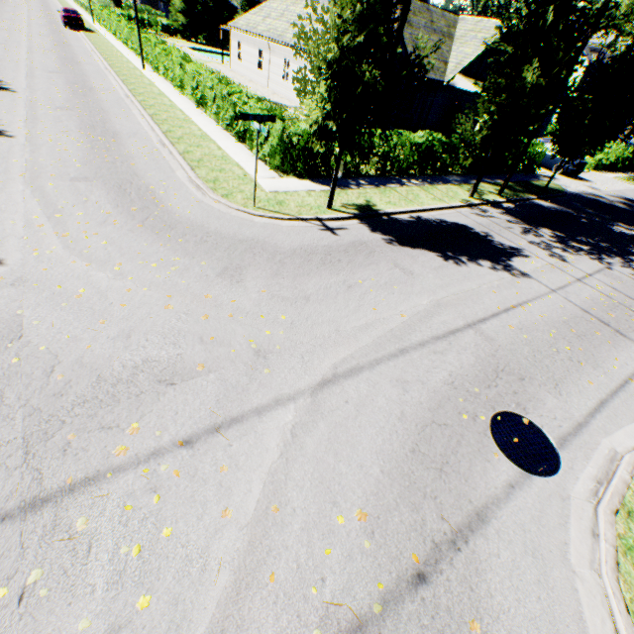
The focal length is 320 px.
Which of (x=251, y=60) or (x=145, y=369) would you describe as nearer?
(x=145, y=369)

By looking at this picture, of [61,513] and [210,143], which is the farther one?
[210,143]

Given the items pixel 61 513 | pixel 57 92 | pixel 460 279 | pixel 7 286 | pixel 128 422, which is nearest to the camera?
pixel 61 513

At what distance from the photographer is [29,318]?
17.3 feet

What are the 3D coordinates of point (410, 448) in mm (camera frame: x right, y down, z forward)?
(1414, 1983, 4789)

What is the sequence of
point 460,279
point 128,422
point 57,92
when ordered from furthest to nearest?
point 57,92 > point 460,279 > point 128,422

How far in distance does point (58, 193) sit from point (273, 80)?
26.0m

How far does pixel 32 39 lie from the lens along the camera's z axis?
2531cm

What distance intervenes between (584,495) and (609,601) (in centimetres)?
132

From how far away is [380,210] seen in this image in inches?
452

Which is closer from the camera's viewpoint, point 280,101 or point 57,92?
point 57,92

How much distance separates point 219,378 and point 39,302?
3575 mm

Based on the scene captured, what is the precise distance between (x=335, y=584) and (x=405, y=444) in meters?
2.05

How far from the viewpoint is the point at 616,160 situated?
2855 cm

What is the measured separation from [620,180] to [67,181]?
3672 cm

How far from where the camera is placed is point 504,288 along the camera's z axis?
9023 mm

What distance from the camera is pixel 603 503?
461 centimetres

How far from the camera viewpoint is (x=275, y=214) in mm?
9672

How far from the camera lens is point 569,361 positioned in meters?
7.09

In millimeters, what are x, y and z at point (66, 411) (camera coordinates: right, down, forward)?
(-3378, 1278, 4281)

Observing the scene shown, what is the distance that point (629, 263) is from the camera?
12383mm

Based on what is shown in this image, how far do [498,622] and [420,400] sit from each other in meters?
2.78

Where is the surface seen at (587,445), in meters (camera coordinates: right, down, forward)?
(4.68, 2.22, 5.48)
